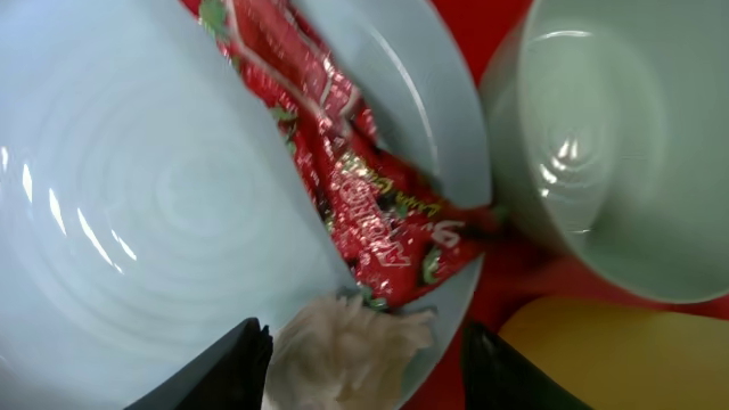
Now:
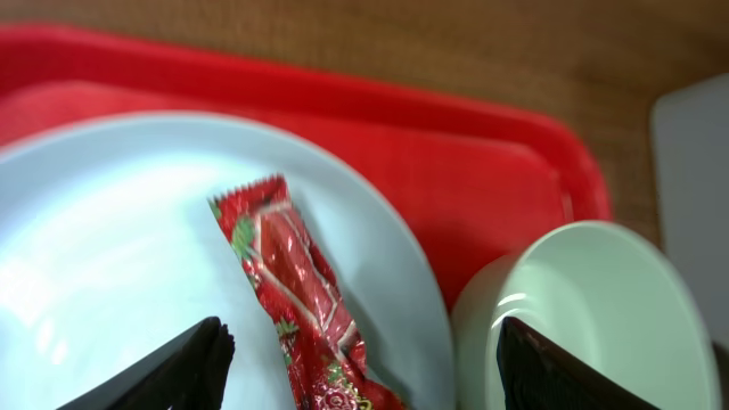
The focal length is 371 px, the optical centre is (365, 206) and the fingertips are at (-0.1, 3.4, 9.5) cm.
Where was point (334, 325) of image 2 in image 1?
[334, 93]
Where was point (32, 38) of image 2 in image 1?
out of view
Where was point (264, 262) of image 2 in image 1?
[245, 43]
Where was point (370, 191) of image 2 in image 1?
out of view
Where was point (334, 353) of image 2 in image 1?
[341, 133]
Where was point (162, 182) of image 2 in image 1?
out of view
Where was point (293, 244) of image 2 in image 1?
[272, 14]
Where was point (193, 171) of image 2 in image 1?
out of view
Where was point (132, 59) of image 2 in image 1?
out of view
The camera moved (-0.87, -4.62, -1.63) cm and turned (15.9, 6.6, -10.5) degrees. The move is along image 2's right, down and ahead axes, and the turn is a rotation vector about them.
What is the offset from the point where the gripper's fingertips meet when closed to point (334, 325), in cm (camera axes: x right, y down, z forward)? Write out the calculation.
In image 1: (334, 93)
Lens distortion: small
Corrected for the turn = (334, 93) rotated by (-15.9, -6.6, 10.5) degrees = (304, 191)
Parallax in y = 191 - 325 = -134 px
Pixels from centre = 191 - 206 = -15 px
Depth = (focal length × move down - pixels from centre × move ahead) / parallax = (371 × (-4.62) - (-15) × (-1.63)) / (-134) = (-1714.02 - 24.45) / (-134) = -1738.47 / (-134) = 13.0 cm
Right of the camera = (x - centre x) × depth / focal length = (334 - 365) × 13.0 / 371 = -1.1 cm
Down from the camera = (y - centre y) × depth / focal length = (325 - 206) × 13.0 / 371 = 4.2 cm
From the fingertips = (right, down, depth) - fingertips = (-1.1, 4.2, 13.0) - (-0.1, 3.4, 9.5) = (-1.0, 0.8, 3.5) cm
Would the fingertips close on that exact spot? no
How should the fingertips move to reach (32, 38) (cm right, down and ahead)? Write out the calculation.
In image 1: out of view, so can't triangulate
Depth by eye ≈ 12.3 cm
Right of the camera ≈ -11.2 cm
Down from the camera ≈ -5.6 cm
From the fingertips = (right, down, depth) - fingertips = (-11.2, -5.6, 12.3) - (-0.1, 3.4, 9.5) = (-11.1, -9.0, 2.8) cm
Would the fingertips close on that exact spot? no
